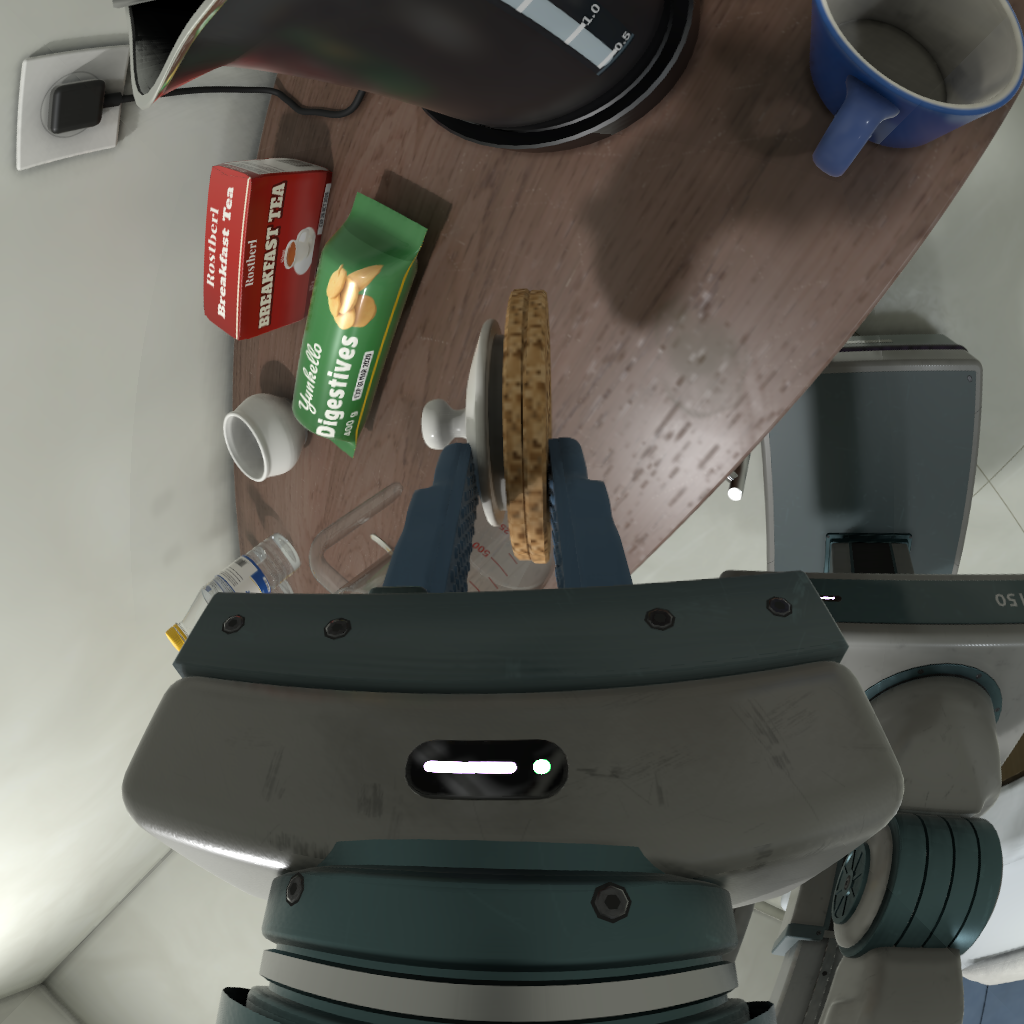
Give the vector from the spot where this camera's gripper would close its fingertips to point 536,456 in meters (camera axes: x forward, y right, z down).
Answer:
(-0.033, 0.007, 0.000)

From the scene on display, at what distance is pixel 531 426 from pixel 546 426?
11 millimetres

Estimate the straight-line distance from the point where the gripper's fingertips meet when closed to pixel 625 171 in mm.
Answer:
188

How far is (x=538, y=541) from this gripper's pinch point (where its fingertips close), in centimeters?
3.0

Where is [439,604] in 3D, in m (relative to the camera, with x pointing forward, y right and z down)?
(0.077, -0.012, 0.015)

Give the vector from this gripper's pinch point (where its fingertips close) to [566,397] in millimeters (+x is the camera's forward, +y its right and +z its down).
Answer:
(148, 36, -60)

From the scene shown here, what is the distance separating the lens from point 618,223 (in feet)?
0.769

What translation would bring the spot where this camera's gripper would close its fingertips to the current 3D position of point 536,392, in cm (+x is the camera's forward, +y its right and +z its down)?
(-3.6, 0.6, -1.7)

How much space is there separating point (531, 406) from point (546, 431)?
12 mm

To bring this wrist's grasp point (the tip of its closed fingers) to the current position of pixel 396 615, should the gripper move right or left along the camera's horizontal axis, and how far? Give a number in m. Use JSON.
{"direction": "left", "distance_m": 0.018}

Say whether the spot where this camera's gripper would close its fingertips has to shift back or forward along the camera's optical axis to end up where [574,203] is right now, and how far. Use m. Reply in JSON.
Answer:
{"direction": "forward", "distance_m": 0.076}

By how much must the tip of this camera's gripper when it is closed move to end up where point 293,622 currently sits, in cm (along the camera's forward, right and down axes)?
(-8.9, -3.6, 3.4)

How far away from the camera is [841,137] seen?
0.105 meters

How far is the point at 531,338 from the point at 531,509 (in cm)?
4.9

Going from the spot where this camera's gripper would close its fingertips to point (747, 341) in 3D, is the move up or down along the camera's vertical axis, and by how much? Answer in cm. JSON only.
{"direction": "up", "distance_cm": 7.8}

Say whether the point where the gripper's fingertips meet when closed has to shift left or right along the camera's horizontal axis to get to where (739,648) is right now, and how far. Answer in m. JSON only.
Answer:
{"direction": "right", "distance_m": 0.033}

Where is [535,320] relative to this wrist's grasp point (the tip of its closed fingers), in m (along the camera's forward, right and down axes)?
(-0.029, 0.007, -0.040)

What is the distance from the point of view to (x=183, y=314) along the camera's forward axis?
0.392 meters

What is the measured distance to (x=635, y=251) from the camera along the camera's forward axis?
9.41 inches

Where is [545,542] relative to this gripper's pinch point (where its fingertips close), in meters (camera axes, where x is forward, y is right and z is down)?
(-0.014, 0.010, 0.025)
